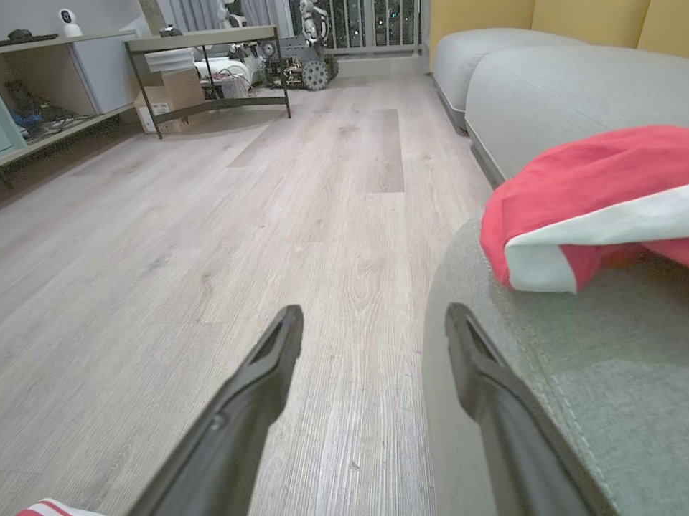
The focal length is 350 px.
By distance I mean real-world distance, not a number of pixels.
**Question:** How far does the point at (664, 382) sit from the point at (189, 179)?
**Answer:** Around 1577 millimetres.

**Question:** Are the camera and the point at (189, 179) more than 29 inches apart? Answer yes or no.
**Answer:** Yes.

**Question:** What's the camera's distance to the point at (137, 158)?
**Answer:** Around 1802 millimetres.

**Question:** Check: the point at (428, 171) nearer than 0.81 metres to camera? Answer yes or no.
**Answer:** No.

